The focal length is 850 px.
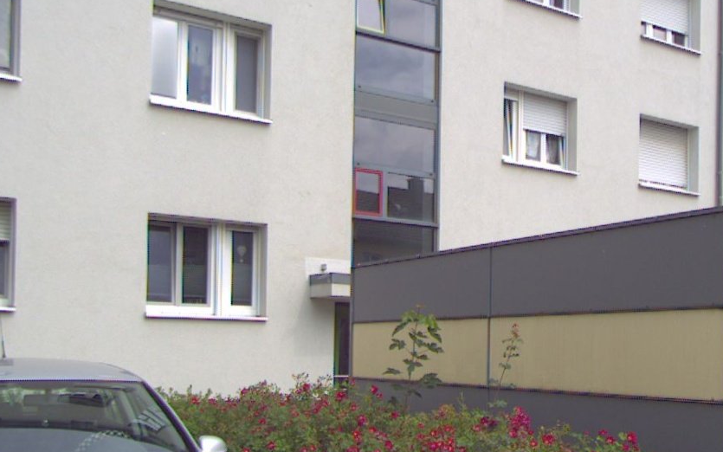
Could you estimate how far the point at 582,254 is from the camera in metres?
5.88

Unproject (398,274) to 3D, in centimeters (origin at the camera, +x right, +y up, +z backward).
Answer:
(35, -43, -785)

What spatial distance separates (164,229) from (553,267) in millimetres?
7415

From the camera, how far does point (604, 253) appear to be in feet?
18.7

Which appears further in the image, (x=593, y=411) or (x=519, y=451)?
(x=593, y=411)

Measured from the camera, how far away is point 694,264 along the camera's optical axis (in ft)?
16.6

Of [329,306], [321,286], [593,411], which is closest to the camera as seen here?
[593,411]

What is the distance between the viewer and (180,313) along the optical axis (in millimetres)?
11771

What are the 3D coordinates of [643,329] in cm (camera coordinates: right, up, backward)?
(181, -63, -535)

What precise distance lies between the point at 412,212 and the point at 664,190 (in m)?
5.44

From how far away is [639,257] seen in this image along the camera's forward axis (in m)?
5.47

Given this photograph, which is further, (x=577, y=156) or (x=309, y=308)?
(x=577, y=156)

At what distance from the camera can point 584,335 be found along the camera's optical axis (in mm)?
5779

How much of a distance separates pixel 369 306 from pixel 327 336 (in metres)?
4.86

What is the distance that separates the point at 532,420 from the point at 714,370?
3.91 ft

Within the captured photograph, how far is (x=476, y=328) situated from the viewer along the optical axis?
6.79 metres

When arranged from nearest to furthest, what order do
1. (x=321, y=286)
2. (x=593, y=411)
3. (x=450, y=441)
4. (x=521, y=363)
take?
1. (x=450, y=441)
2. (x=593, y=411)
3. (x=521, y=363)
4. (x=321, y=286)

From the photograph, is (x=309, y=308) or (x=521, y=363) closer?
(x=521, y=363)

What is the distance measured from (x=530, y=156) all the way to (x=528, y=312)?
969cm

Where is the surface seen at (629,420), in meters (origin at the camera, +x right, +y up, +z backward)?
(1.74, -1.20, -5.35)

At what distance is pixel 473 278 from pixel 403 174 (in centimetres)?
871

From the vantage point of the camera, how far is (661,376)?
517 centimetres

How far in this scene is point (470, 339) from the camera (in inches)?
272
